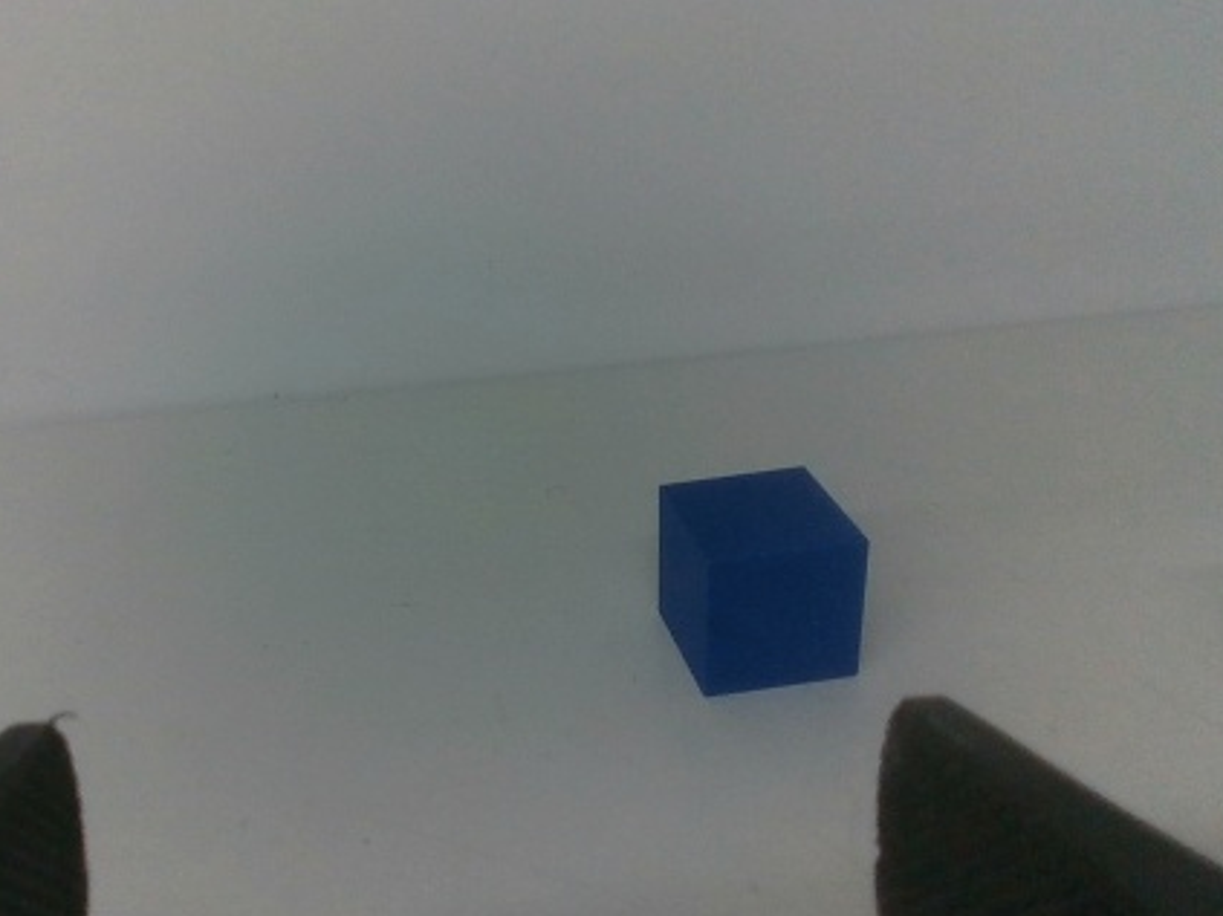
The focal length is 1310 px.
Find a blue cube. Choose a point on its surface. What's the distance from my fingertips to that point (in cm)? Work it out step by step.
Where the fingertips would meet: at (492, 791), depth ≈ 11.9 cm
Blue cube: at (761, 602), depth ≈ 39.4 cm
Forward = object depth - fingertip depth = 39.4 - 11.9 = 27.5 cm
Right of the fingertips ≈ 9.0 cm
Down from the fingertips ≈ 0.9 cm
Straight-line distance = √(forward² + right² + down²) = √(27.5² + 9.0² + 0.9²) = 28.9 cm
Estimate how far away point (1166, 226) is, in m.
0.633
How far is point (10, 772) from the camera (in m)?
0.103
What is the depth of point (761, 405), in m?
0.590
